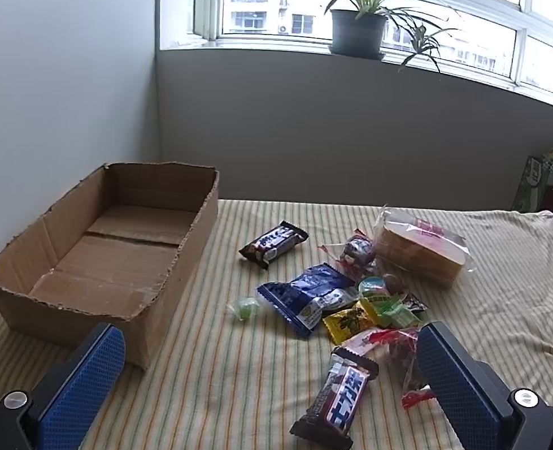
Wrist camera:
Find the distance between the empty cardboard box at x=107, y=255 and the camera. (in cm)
roughly 35.0 centimetres
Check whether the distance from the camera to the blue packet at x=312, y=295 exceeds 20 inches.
no
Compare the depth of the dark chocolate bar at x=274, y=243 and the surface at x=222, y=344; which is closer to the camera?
the surface at x=222, y=344
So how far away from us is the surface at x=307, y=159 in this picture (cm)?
roughly 88.5 centimetres
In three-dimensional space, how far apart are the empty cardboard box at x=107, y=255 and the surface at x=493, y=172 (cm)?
roughly 103.5 centimetres
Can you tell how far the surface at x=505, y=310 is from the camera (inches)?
roughly 12.2 inches
